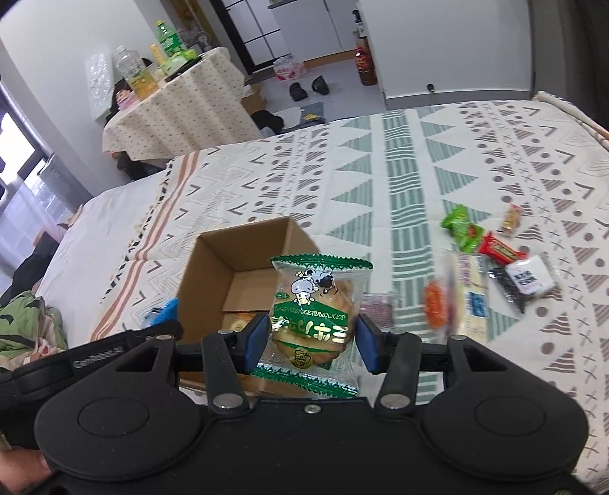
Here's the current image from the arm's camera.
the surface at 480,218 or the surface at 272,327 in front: surface at 272,327
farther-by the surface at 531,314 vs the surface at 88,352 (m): 0.14
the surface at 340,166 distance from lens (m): 0.53
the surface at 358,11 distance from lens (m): 1.19
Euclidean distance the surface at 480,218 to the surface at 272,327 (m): 0.35
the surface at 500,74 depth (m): 1.09
